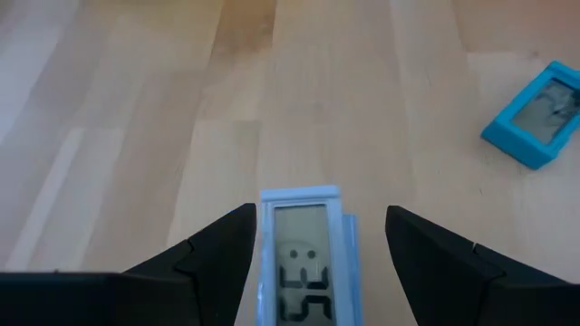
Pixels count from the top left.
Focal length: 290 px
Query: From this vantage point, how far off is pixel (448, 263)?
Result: Approximately 0.069 metres
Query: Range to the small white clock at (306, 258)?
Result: Approximately 0.116 metres
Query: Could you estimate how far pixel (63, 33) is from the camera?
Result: Approximately 0.255 metres
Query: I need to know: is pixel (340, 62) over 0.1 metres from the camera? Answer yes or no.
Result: Yes
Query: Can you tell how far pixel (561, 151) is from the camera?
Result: Approximately 0.167 metres
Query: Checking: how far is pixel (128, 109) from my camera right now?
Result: Approximately 0.210 metres
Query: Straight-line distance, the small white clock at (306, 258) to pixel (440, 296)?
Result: Approximately 0.054 metres
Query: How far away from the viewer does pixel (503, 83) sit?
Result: Approximately 0.191 metres
